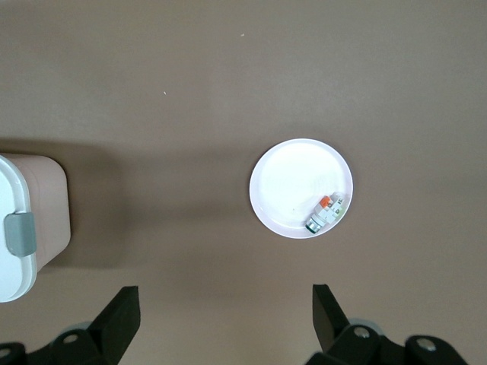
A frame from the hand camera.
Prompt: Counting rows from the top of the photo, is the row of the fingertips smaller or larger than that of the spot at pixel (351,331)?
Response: smaller

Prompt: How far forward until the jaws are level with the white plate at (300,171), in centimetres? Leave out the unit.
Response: 37.8

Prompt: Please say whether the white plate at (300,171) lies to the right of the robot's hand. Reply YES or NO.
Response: YES

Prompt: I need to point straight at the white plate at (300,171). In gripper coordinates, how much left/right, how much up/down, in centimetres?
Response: 11.4 to the right; 3.8 up

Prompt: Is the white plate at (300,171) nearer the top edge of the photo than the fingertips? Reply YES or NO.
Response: YES

